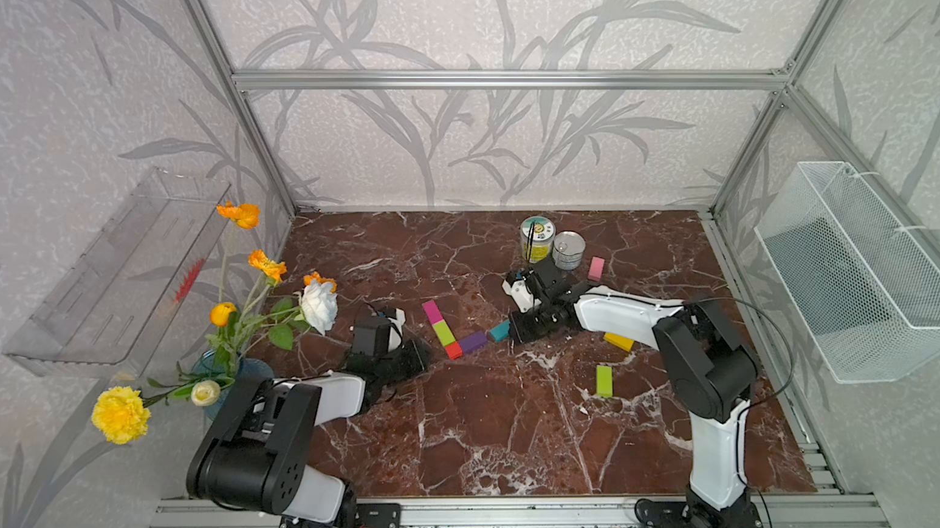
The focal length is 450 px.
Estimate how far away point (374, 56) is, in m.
0.946
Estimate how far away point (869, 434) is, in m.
0.796
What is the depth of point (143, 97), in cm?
74.7
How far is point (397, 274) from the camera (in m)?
1.095
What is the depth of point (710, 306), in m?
0.556
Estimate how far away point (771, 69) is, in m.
0.963
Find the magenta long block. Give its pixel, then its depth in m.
(433, 312), 1.006 m
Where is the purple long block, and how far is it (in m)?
(479, 340), 0.975 m
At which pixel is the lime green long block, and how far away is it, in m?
(447, 337), 0.973 m
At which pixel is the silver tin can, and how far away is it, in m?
(568, 248), 1.075 m
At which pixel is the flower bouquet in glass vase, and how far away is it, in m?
(121, 414), 0.593 m
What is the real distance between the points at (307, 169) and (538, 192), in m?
0.615
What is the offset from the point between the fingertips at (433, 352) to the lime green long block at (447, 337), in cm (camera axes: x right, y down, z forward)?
2.7, -2.6, 3.0
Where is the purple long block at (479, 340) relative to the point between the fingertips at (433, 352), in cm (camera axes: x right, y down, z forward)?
9.6, -1.9, 3.2
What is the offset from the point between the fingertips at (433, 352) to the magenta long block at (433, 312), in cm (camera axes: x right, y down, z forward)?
-0.7, -7.4, 6.3
